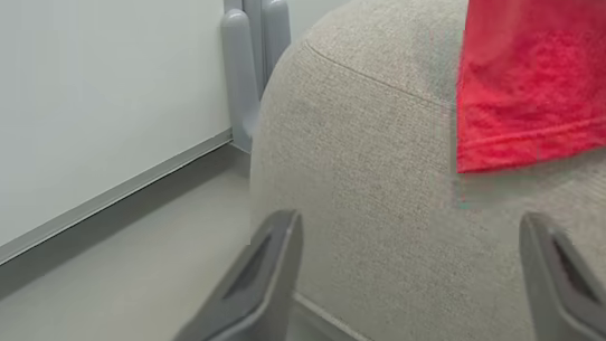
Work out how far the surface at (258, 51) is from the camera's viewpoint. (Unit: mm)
738
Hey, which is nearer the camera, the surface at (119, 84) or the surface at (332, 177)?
surface at (332, 177)
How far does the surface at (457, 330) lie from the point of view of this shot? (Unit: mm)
354
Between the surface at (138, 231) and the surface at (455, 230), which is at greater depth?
surface at (138, 231)
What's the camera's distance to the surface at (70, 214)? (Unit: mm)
632
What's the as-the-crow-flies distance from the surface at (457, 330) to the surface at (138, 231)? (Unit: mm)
469
